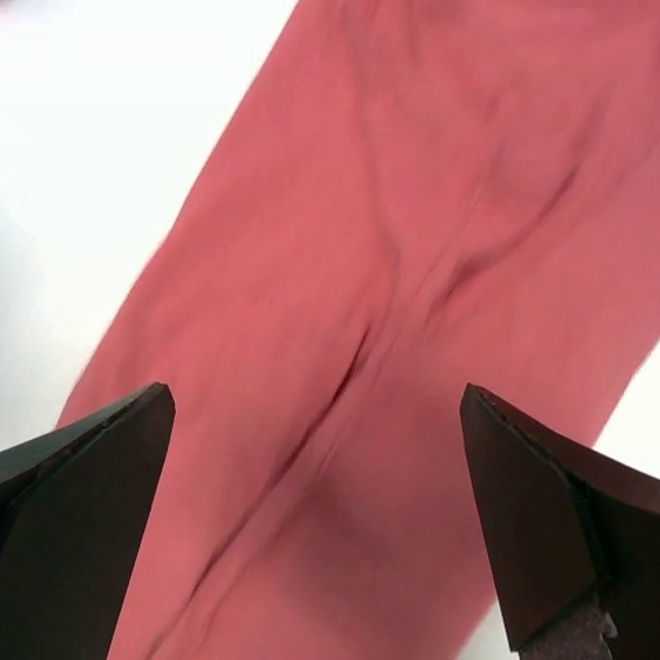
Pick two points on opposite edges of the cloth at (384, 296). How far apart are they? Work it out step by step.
Actual size ≈ 23.9 cm
Edge pixels: (194, 185), (602, 424)
Size in pixels = √((602 − 194)² + (424 − 185)²) = 473 px
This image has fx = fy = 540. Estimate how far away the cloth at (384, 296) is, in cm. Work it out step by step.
Distance = focal length × actual size / size in pixels = 540 × 23.9 / 473 = 27.3 cm
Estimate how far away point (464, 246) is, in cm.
26.1
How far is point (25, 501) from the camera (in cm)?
8.0
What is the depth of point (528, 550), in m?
0.099
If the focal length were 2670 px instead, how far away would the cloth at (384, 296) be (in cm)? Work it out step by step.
Distance = focal length × actual size / size in pixels = 2670 × 23.9 / 473 = 134.9 cm
